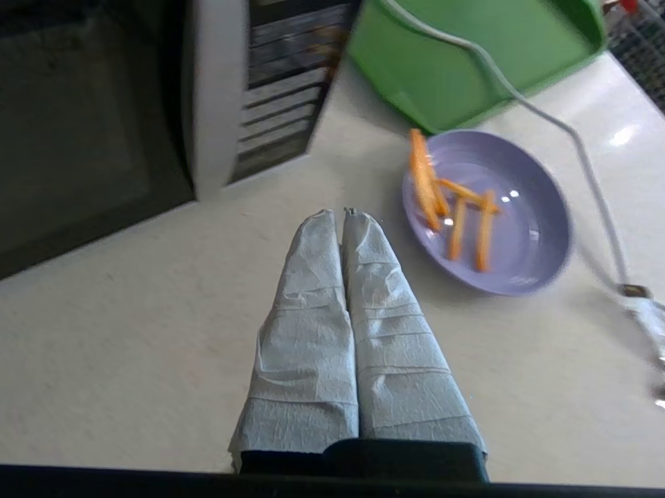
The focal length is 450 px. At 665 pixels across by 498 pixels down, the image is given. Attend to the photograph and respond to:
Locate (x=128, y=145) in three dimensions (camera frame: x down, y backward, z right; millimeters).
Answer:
(-65, -271, -129)

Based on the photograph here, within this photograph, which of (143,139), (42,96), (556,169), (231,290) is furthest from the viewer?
(556,169)

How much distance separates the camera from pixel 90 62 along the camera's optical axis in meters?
0.201

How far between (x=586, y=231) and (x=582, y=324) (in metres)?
0.113

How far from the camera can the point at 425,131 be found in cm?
51.7

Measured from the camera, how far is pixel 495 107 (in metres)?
0.557

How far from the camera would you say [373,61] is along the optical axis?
0.526m

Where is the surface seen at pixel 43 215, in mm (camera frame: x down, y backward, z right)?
(-23, -286, -196)

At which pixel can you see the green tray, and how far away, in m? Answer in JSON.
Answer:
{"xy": [470, 61], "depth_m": 0.576}

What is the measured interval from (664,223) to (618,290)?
0.127 meters

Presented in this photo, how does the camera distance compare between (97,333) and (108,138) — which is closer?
(108,138)

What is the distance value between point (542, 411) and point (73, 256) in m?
0.456

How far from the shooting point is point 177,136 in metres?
0.293

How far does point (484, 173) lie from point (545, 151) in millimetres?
100

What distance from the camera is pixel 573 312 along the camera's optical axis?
495 mm

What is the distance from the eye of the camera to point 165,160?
0.309 meters

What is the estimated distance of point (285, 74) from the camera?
28.5cm

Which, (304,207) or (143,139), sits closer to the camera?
(143,139)
